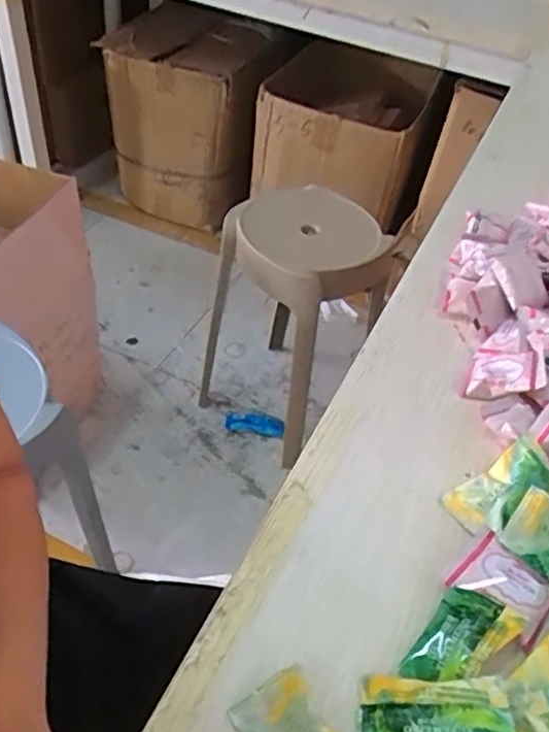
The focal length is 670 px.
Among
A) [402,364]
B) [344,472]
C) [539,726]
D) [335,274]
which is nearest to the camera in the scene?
[539,726]

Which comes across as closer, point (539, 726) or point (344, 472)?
point (539, 726)

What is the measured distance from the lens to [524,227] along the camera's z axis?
0.643m

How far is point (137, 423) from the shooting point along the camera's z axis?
1455 mm

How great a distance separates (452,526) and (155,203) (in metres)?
1.876

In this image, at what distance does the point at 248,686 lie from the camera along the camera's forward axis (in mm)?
314

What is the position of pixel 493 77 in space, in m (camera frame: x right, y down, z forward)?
(0.388, -0.509, 1.207)

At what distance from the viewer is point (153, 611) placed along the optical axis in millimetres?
522

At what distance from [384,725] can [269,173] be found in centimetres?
164.5

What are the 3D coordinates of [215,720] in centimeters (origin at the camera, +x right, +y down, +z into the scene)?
(-2.7, 16.3, 30.2)

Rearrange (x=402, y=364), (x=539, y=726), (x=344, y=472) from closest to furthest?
(x=539, y=726) → (x=344, y=472) → (x=402, y=364)

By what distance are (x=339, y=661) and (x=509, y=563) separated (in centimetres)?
10.6

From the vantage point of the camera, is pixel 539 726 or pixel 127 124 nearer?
pixel 539 726

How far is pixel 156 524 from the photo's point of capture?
128.0 centimetres

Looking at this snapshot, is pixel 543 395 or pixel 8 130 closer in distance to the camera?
pixel 543 395

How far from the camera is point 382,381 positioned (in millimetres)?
480

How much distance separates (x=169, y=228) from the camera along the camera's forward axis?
211.2 centimetres

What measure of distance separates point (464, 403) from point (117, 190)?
1917 mm

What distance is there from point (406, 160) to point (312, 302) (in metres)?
0.653

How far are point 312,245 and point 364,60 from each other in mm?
1347

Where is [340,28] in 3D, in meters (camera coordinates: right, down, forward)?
(0.124, -0.639, 1.288)

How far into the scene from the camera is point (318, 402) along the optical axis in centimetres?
156.7

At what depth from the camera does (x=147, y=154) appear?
80.16 inches
